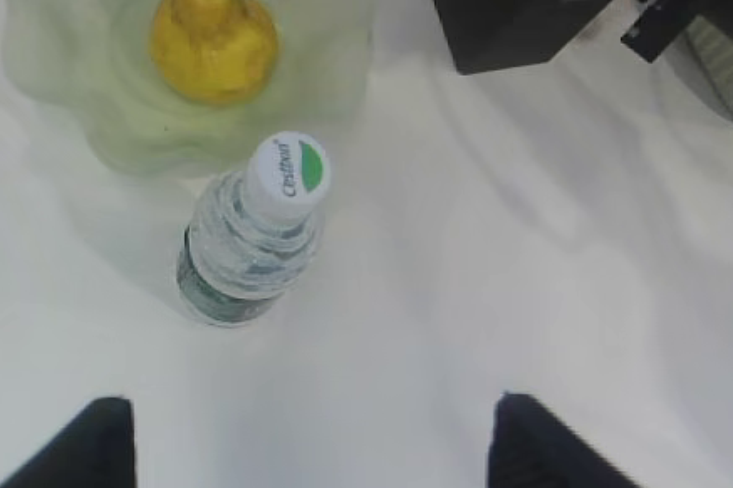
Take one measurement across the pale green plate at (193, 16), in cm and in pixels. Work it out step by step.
Actual size ~ 20.6 cm
Edges: (7, 16), (371, 16)
Size in the image = 371 - 7 = 364 px
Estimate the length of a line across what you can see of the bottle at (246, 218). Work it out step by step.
Actual size ~ 5.7 cm
Edges: (210, 184), (302, 271)
Size in the image = sqrt((302 - 210)**2 + (271 - 184)**2) = 127 px
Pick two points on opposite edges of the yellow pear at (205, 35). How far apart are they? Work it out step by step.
Actual size ~ 7.3 cm
Edges: (163, 0), (263, 84)
Size in the image = sqrt((263 - 163)**2 + (84 - 0)**2) = 131 px
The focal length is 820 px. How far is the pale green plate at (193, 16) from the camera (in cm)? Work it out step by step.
Distance = focal length * actual size / size in the image = 820 * 20.6 / 364 = 46.4 cm
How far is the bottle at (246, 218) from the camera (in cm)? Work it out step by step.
Distance = focal length * actual size / size in the image = 820 * 5.7 / 127 = 36.8 cm
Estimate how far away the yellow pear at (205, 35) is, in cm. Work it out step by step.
Distance = focal length * actual size / size in the image = 820 * 7.3 / 131 = 45.7 cm
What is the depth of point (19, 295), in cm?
45.1
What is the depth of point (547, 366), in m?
0.514
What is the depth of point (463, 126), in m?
0.554
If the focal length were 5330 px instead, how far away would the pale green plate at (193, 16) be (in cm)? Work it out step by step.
Distance = focal length * actual size / size in the image = 5330 * 20.6 / 364 = 301.6 cm
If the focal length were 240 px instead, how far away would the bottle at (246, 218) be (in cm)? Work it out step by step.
Distance = focal length * actual size / size in the image = 240 * 5.7 / 127 = 10.8 cm
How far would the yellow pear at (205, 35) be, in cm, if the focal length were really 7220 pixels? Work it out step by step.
Distance = focal length * actual size / size in the image = 7220 * 7.3 / 131 = 402.3 cm
